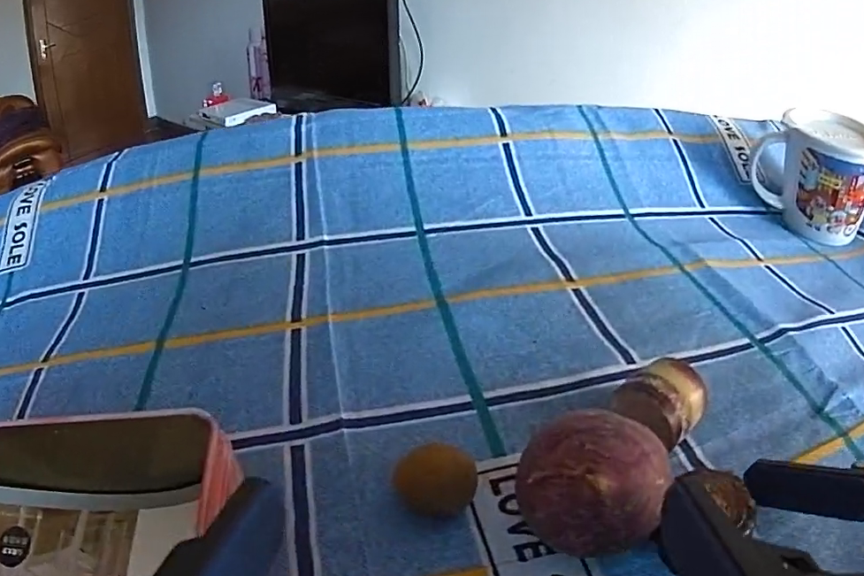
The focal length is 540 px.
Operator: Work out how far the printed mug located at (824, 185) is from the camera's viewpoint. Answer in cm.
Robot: 34.8 cm
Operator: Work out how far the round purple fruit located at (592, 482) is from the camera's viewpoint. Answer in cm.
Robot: 14.4 cm
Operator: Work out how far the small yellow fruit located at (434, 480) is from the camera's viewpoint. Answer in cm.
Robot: 17.6 cm
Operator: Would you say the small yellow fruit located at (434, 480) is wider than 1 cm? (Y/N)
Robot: Y
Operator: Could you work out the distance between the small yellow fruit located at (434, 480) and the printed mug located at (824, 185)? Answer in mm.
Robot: 379 mm
